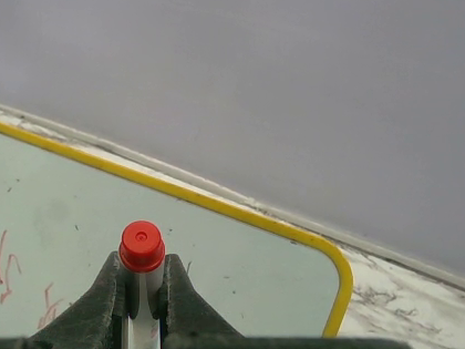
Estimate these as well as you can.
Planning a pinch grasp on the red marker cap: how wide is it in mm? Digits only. 10
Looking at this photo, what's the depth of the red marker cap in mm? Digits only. 99
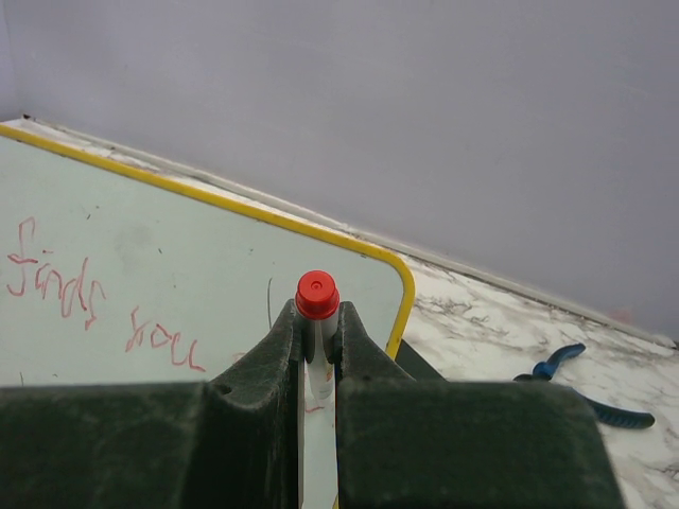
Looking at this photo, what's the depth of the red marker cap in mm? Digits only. 98
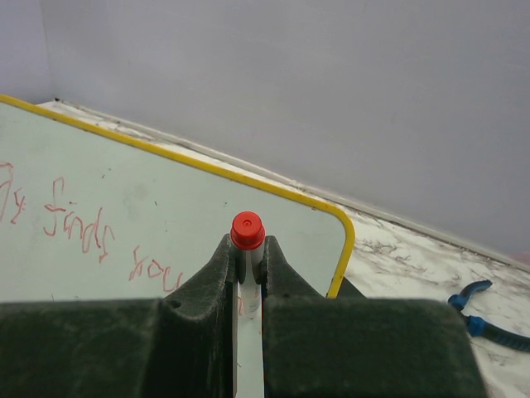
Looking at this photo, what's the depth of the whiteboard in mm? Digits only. 227
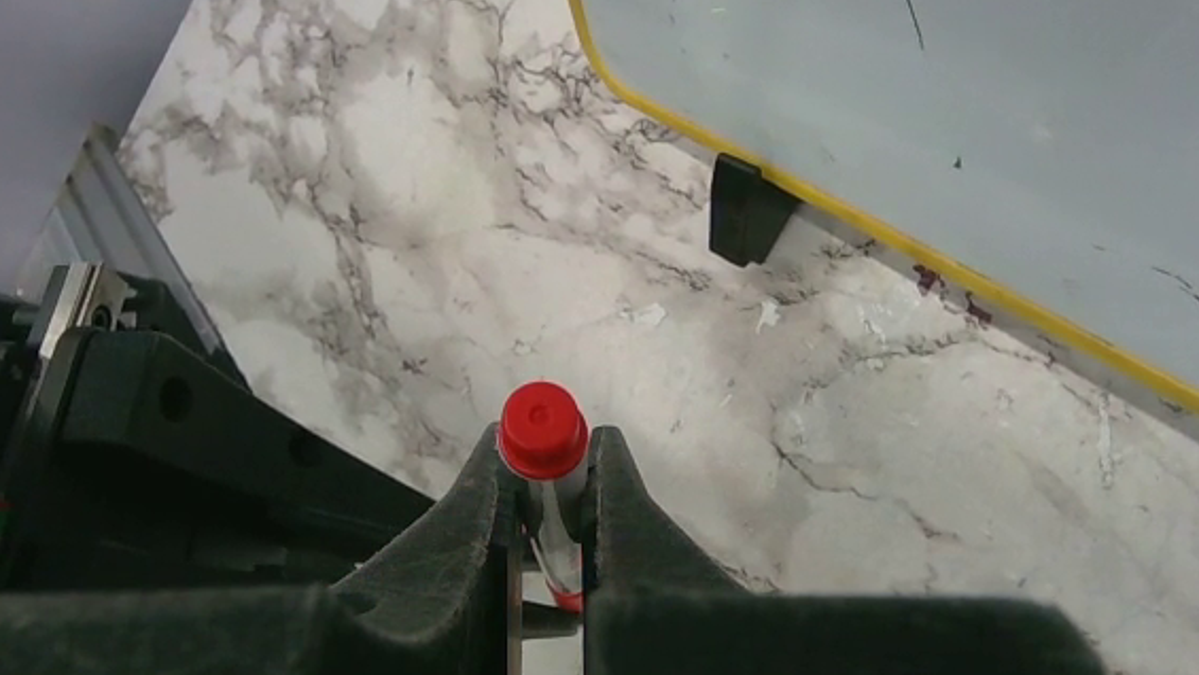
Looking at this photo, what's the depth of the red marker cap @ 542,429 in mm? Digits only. 107
